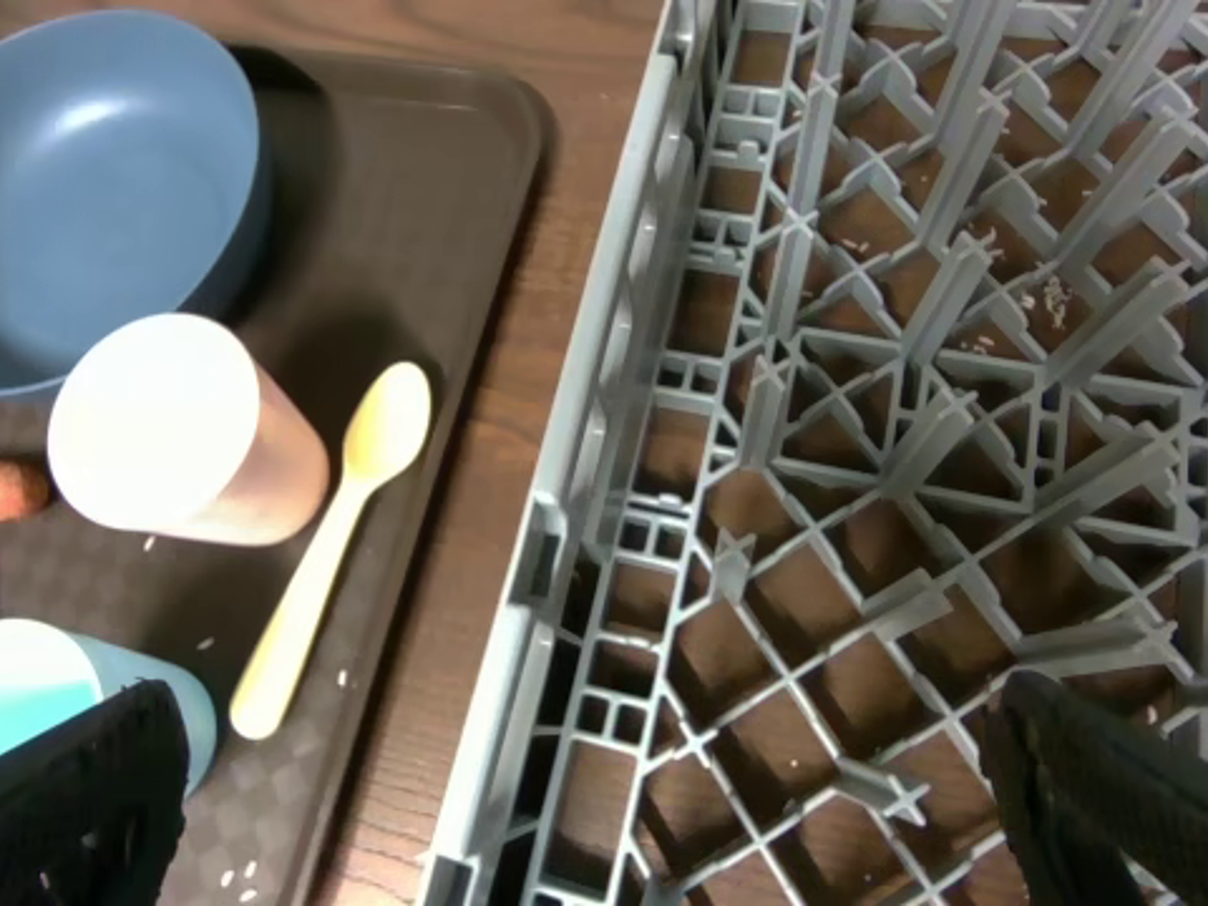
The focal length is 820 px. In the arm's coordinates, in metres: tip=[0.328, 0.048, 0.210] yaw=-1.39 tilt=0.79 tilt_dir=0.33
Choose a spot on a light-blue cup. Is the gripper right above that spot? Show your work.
Light-blue cup: pixel (16, 675)
Going straight down, the gripper lands at: (661, 750)
Gap right in the picture ≈ -0.210 m
Gap up in the picture ≈ 0.021 m
Picture right, in the arm's axes = (cos(yaw), sin(yaw)) = (cos(-1.39), sin(-1.39)) = (0.180, -0.984)
Picture up, in the arm's axes = (-sin(yaw), cos(yaw)) = (0.984, 0.180)
Move = gap right × picture right + gap up × picture up = -0.210 × (0.180, -0.984) + 0.021 × (0.984, 0.180) = (-0.017, 0.210) m
New position = tip + move = (0.328, 0.048) + (-0.017, 0.210) = (0.311, 0.258) m
Distance to move = √((-0.017)² + 0.210²) = 0.211 m
Lined up (within 0.02 m)? 0.211 ≥ 0.02, so no
